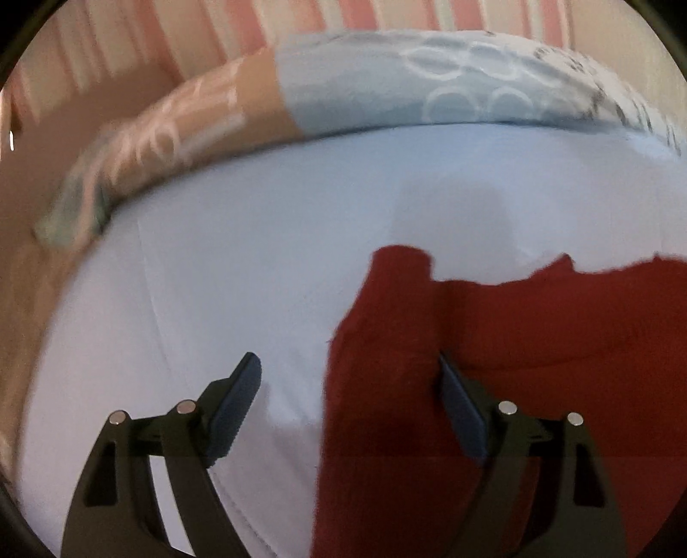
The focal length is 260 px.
Locate the red knitted garment with one point. Write N/A for anything that's not in the picture. Answer: [493, 343]
Give a pixel on the pale blue sheet, and its distance along the optical axis in centimeters. Write N/A for anything that's not in the picture. Answer: [214, 265], 23 centimetres
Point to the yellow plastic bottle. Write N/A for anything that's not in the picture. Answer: N/A
